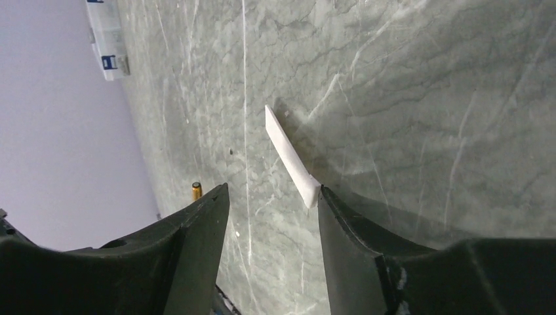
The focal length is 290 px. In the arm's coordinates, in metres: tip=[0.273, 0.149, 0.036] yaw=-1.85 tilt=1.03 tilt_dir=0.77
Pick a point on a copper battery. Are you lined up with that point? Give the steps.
Copper battery: at (195, 187)
Going straight down, the gripper lands at: (300, 181)
Gap right in the image ~ -0.206 m
Gap up in the image ~ -0.104 m
Image right, in the arm's axes = (cos(yaw), sin(yaw)) = (cos(-1.85), sin(-1.85)) = (-0.276, -0.961)
Image up, in the arm's axes = (-sin(yaw), cos(yaw)) = (0.961, -0.276)
Move = gap right * image right + gap up * image up = -0.206 * (-0.276, -0.961) + (-0.104) * (0.961, -0.276) = (-0.043, 0.227) m
Target = tip + move = (0.273, 0.149) + (-0.043, 0.227) = (0.230, 0.376) m
Length of the move = sqrt((-0.043)**2 + 0.227**2) = 0.231 m
Lined up (within 0.02 m)? 0.231 >= 0.02, so no
